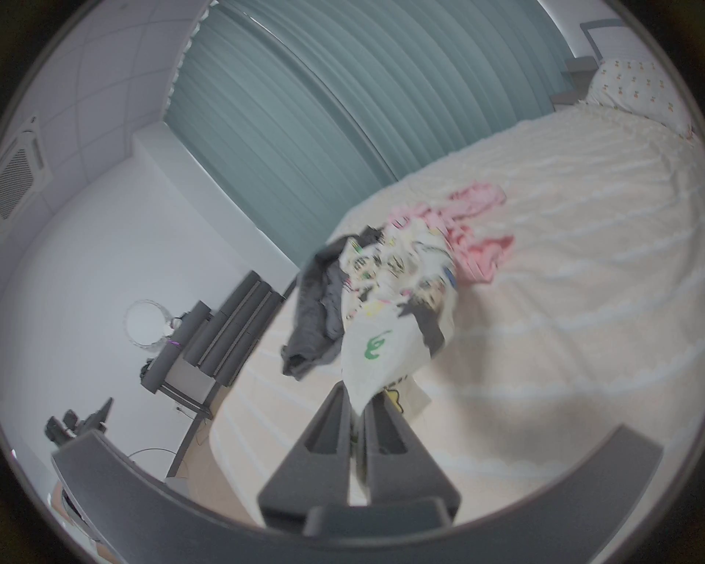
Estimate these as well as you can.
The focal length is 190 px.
<question>When you look at this picture and think about how far things are from the camera, which would you say is nearer, point x=195, y=360 or point x=467, y=217?</question>
<answer>It looks like point x=467, y=217 is nearer.</answer>
<question>From the camera's point of view, how much farther is point x=275, y=262 than point x=337, y=170?</question>
<answer>2.9 feet farther.</answer>
<question>What depth does the camera see point x=451, y=145 at?</question>
<answer>Roughly 3.2 feet from the viewpoint.</answer>
<question>Please determine how far apart point x=467, y=217 and point x=337, y=170 are.</question>
<answer>~4.3 feet</answer>
